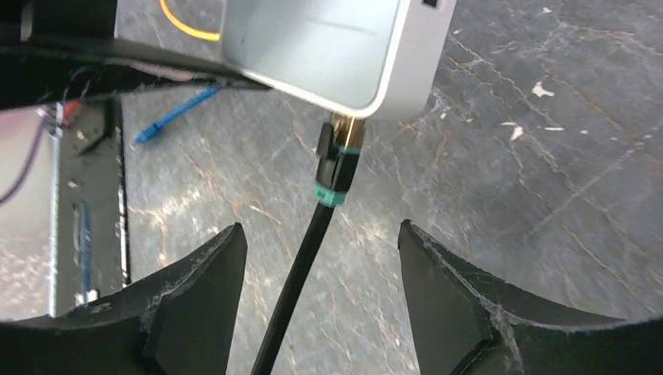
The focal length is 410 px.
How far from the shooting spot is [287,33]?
14.9 cm

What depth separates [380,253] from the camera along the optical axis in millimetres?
242

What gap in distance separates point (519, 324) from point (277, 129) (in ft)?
0.863

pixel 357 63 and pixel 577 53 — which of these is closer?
pixel 357 63

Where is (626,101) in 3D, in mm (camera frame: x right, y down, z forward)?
(139, -41, 193)

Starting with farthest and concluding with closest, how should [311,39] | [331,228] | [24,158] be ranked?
[24,158] → [331,228] → [311,39]

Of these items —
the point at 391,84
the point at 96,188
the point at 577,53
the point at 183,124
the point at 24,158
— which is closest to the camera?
the point at 391,84

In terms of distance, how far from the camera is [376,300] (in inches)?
9.33

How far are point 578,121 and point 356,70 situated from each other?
0.137 m

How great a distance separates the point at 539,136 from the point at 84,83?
205mm

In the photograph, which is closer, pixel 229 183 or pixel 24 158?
pixel 229 183

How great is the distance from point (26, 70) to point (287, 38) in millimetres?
84

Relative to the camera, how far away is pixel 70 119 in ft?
1.544

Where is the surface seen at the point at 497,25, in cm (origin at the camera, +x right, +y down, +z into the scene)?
(9.5, -9.3, 23.5)

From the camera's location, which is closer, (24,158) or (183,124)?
(183,124)

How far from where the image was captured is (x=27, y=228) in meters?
0.482

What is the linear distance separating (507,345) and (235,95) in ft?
1.038

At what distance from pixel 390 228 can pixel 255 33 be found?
13.4cm

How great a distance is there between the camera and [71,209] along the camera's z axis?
0.434 meters

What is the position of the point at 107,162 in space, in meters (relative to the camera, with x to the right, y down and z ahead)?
(-0.234, -0.026, 0.421)

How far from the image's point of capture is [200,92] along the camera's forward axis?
36.8cm

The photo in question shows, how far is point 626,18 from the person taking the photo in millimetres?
201

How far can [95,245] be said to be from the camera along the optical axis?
400mm
